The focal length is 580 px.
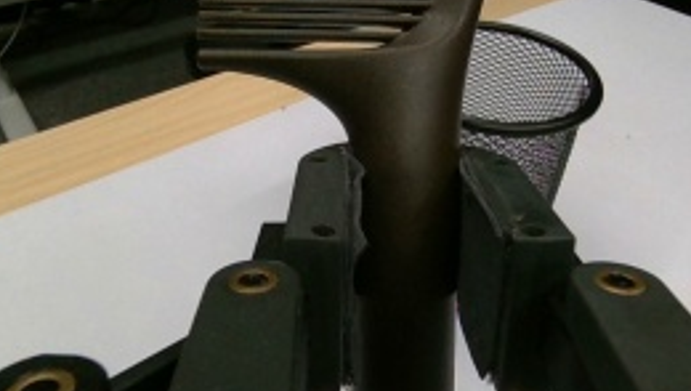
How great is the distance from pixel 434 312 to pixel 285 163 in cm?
25.5

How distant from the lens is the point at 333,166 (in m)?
0.098

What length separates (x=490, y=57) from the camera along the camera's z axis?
10.98 inches

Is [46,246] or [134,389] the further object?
[46,246]

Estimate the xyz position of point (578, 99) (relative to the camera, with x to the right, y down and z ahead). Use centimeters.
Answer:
(10.1, -4.2, 24.8)

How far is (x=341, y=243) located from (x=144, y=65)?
180.0 cm

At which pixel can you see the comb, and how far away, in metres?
(405, 75), 0.093 metres

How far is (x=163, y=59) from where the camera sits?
1.752m

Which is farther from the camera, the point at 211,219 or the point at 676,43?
the point at 676,43

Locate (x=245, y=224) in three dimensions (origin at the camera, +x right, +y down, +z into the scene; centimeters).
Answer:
(-5.2, 1.5, 30.5)

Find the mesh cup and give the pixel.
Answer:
(524, 102)

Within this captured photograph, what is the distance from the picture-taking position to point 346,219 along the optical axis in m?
0.084

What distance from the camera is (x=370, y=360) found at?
0.320ft

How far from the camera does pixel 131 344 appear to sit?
24.7 cm

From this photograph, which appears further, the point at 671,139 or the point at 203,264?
the point at 671,139

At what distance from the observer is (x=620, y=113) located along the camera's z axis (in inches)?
15.74

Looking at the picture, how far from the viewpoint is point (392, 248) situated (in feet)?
0.316

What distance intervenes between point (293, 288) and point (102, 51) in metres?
1.917
